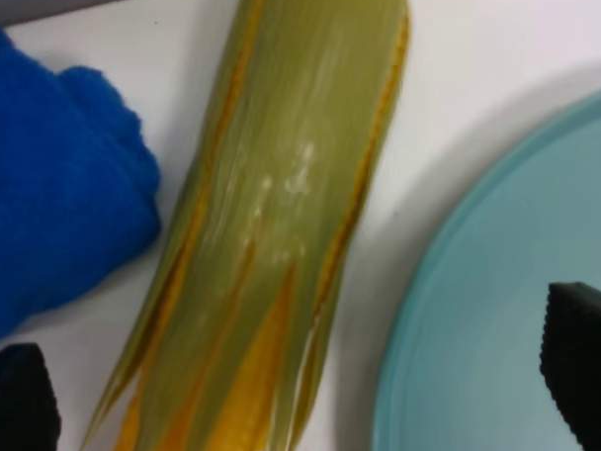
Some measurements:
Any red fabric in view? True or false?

False.

What's the depth of the point at column 231, row 272 in this frame, in metres?

0.142

What distance is the point at column 442, row 222 from the camera at, in metres?

0.186

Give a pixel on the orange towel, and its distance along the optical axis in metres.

Not in frame.

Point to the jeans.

Not found.

Locate the plate and estimate the distance from the camera (metres).

column 484, row 332, 0.176 m

